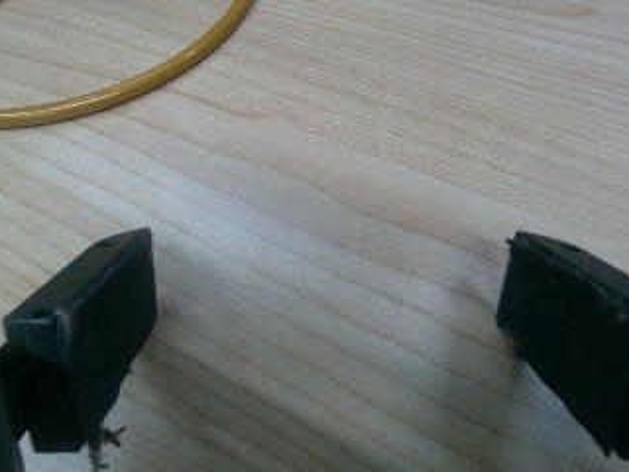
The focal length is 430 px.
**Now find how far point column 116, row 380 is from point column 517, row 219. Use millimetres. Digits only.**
110

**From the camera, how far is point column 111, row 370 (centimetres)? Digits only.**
7.1

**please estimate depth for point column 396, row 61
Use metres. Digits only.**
0.153

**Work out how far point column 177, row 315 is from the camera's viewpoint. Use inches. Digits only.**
4.2

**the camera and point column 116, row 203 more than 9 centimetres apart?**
Yes.

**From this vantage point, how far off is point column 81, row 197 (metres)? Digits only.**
0.120

